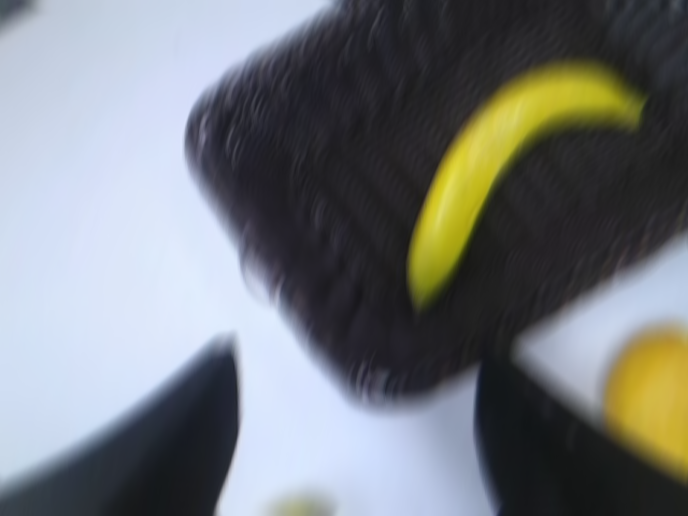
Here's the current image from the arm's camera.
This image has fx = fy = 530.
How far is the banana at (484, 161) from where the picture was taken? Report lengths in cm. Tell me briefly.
I'd estimate 30.1 cm.

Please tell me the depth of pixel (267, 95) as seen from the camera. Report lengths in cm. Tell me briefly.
Maybe 29.2 cm.

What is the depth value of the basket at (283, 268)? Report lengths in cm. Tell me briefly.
About 28.0 cm.

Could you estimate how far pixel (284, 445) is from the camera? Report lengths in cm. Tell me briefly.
Approximately 35.2 cm.

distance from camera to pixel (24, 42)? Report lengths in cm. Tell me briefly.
40.2 cm or so.

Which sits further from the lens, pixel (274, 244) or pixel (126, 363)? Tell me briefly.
Pixel (126, 363) is further.

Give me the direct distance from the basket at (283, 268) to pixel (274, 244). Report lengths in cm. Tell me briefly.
Estimated: 1.5 cm.

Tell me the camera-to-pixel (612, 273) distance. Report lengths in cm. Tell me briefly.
I'd say 25.3 cm.

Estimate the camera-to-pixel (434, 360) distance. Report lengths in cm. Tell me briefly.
Approximately 25.7 cm.

